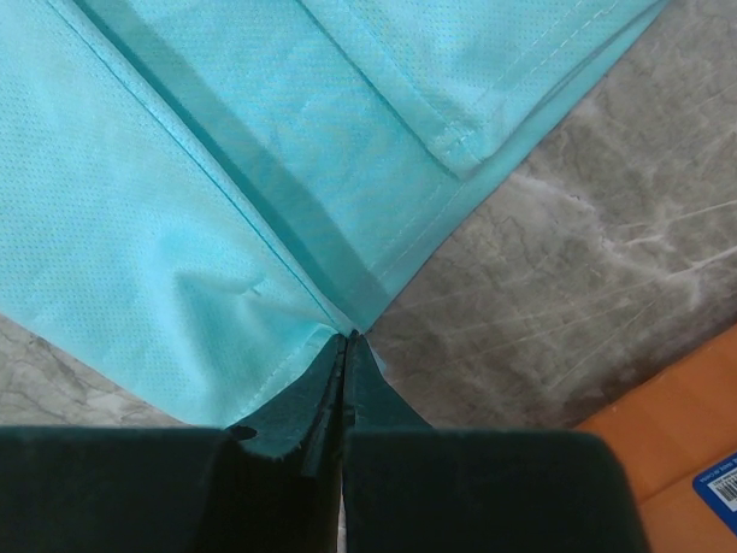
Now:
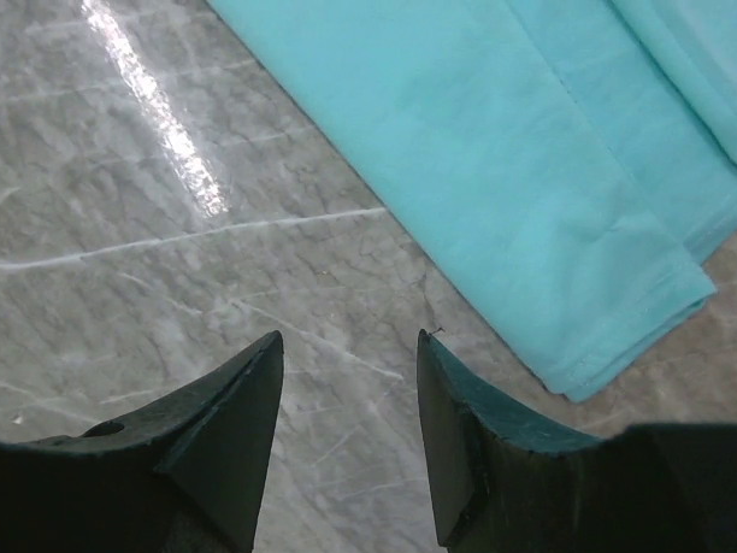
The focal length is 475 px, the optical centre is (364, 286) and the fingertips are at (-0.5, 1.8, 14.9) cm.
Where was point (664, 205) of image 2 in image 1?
[350, 214]
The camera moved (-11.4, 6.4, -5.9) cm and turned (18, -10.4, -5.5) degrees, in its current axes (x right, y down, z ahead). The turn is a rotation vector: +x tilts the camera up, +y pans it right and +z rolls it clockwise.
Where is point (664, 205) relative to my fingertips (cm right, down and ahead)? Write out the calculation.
In image 1: (350, 214)
Lens distortion: small
Corrected for the turn = (350, 214) rotated by (-18, 10.4, 5.5) degrees = (437, 368)
Shift in x = 437 - 664 = -227 px
Pixels from centre = 437 - 364 = 73 px
Depth = (focal length * move right - pixels from centre * move ahead) / shift = (475 * (-11.4) - 73 * (-5.9)) / (-227) = (-5415 - (-430.7)) / (-227) = -4984.3 / (-227) = 22.0 cm
Right of the camera: about 14.1 cm
Down from the camera: about -3.8 cm
Offset = (right, down, depth) - fingertips = (14.1, -3.8, 22.0) - (-0.5, 1.8, 14.9) = (14.6, -5.6, 7.1) cm
Is that point where the fingertips would close? no
